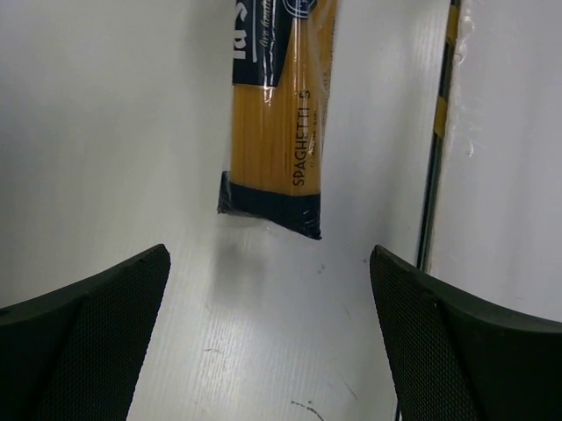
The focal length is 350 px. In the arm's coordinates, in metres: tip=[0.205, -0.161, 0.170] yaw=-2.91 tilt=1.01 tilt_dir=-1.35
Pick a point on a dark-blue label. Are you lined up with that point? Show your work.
Dark-blue label: pixel (264, 21)
Spot straight below the gripper: (273, 255)
Gap right in the picture ≈ -0.003 m
Gap up in the picture ≈ 0.127 m
Picture right, in the arm's axes = (cos(yaw), sin(yaw)) = (cos(-2.91), sin(-2.91)) = (-0.973, -0.230)
Picture up, in the arm's axes = (-sin(yaw), cos(yaw)) = (0.230, -0.973)
Move = gap right × picture right + gap up × picture up = -0.003 × (-0.973, -0.230) + 0.127 × (0.230, -0.973) = (0.032, -0.123) m
New position = tip + move = (0.205, -0.161) + (0.032, -0.123) = (0.237, -0.284) m
Length of the move = √(0.032² + (-0.123)²) = 0.127 m
Lined up (within 0.02 m)? 0.127 ≥ 0.02, so no
